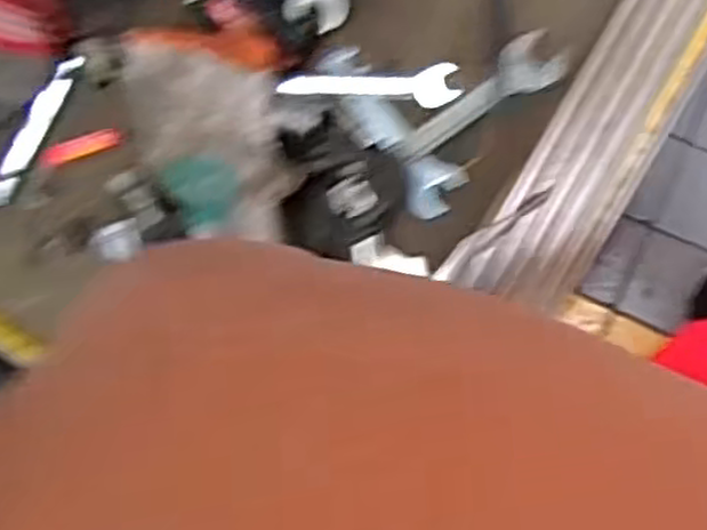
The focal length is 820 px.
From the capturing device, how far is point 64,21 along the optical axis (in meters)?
0.506

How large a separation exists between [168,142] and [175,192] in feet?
0.083

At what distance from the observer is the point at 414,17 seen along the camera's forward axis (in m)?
0.431

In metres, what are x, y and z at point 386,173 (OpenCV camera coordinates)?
(0.019, -0.048, 0.431)

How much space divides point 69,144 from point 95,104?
28mm

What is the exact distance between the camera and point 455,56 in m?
0.428

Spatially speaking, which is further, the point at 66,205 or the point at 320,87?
the point at 66,205

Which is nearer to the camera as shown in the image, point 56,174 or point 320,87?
point 320,87

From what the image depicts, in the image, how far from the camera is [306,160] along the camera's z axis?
1.419 feet

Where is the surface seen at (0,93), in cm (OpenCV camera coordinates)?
(-18.3, -9.4, 49.0)

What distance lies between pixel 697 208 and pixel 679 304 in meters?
0.161

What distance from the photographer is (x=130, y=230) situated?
47.8 cm

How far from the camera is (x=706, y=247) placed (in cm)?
125.3

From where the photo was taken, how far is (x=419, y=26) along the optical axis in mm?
431

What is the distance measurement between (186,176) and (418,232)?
0.118 m

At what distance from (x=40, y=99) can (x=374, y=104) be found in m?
0.195

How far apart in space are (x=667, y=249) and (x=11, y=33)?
3.502 feet

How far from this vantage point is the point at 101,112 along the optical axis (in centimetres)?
49.7

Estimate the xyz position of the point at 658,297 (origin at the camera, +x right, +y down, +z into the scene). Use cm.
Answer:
(49.7, 5.5, 127.5)

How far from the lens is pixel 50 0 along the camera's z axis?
0.502 m
